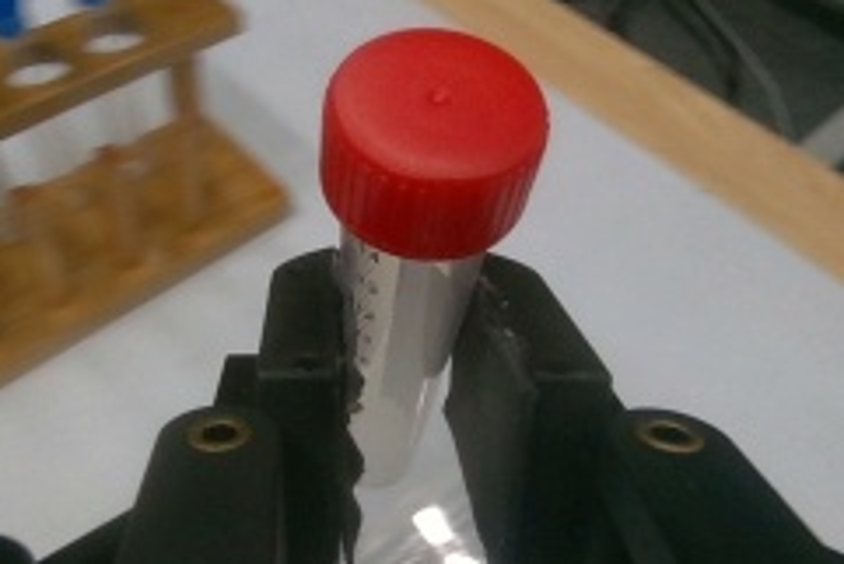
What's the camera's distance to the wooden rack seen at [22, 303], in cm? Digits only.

28.0

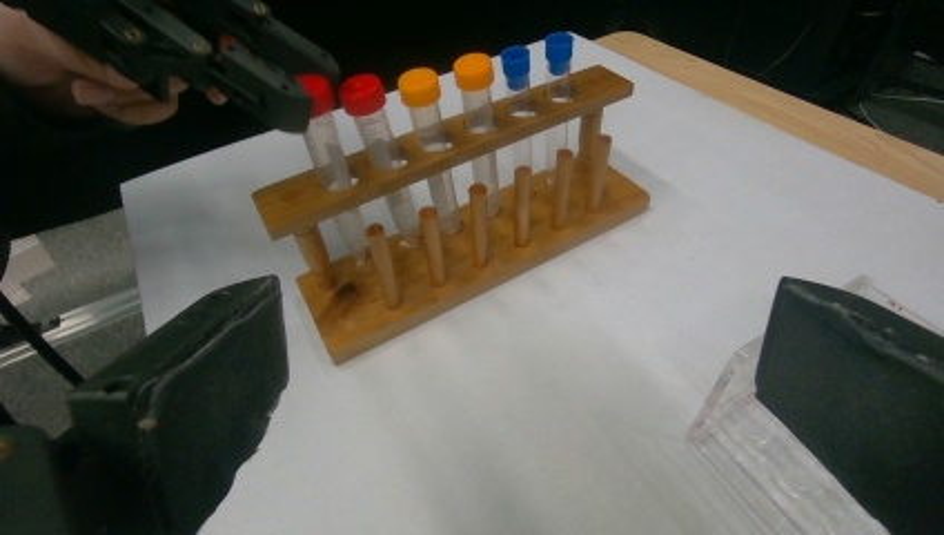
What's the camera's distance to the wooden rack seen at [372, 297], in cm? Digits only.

29.2

